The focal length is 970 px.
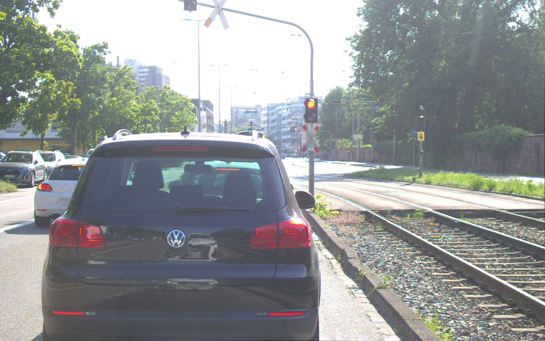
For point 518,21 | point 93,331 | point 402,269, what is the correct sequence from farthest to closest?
point 518,21
point 402,269
point 93,331

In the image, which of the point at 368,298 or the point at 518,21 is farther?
the point at 518,21

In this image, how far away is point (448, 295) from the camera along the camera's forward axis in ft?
34.7

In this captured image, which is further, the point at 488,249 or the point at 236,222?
the point at 488,249

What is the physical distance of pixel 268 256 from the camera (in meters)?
5.86

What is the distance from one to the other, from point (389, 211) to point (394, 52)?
52725 millimetres

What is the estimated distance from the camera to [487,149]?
60.4 m

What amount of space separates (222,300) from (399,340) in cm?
295

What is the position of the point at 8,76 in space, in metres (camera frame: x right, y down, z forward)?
(-12.96, -4.47, 48.10)

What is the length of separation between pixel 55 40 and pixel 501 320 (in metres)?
47.1

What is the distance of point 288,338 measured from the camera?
5824 millimetres

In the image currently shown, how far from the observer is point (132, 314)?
5.54 meters

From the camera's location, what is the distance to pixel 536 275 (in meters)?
12.5

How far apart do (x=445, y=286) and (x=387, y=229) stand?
816cm

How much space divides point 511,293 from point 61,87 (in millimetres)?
54124

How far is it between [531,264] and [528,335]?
5552 mm

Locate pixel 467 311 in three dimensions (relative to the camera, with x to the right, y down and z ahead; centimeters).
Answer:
(192, 140, 950)

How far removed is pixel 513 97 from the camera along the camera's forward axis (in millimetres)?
66300

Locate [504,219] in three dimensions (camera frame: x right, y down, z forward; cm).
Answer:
(544, 121, 2259)

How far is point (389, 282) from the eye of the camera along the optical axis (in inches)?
430

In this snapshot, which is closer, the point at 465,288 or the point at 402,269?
the point at 465,288

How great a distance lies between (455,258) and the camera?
13323 millimetres

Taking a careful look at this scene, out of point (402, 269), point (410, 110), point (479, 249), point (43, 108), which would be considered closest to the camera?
point (402, 269)
